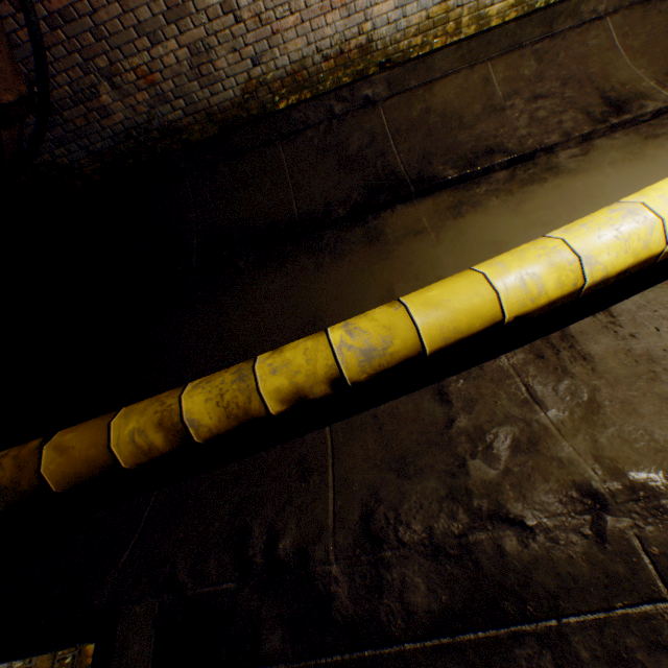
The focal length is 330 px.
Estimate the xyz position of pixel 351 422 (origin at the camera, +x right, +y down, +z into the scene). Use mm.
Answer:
(115, 589, 2232)

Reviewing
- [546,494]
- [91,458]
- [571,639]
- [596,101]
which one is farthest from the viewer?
[596,101]

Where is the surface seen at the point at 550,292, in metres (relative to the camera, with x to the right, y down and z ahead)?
(1.21, -0.23, 1.87)

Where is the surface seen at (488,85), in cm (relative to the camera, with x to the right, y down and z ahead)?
(172, -277, 372)

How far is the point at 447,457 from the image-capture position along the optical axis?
184cm

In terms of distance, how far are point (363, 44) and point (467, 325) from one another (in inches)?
139

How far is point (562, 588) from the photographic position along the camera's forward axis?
133cm

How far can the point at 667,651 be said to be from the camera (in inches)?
46.1

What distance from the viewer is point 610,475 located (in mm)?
1492

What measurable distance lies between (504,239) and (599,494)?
2166 millimetres

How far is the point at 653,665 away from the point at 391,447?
1235mm

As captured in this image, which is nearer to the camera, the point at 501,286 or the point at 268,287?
the point at 501,286

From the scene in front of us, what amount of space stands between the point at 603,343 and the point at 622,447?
76cm

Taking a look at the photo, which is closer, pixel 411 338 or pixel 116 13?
pixel 411 338

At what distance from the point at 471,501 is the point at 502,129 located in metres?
3.72

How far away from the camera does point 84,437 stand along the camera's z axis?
81.0 inches

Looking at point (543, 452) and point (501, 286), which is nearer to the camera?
point (543, 452)

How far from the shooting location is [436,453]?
1885 mm

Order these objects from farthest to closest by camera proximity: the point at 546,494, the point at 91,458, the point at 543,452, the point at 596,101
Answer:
1. the point at 596,101
2. the point at 91,458
3. the point at 543,452
4. the point at 546,494

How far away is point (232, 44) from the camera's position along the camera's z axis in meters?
3.42

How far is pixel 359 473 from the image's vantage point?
6.34 ft

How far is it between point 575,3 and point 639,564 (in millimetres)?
5077

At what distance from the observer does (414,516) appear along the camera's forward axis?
5.28 ft
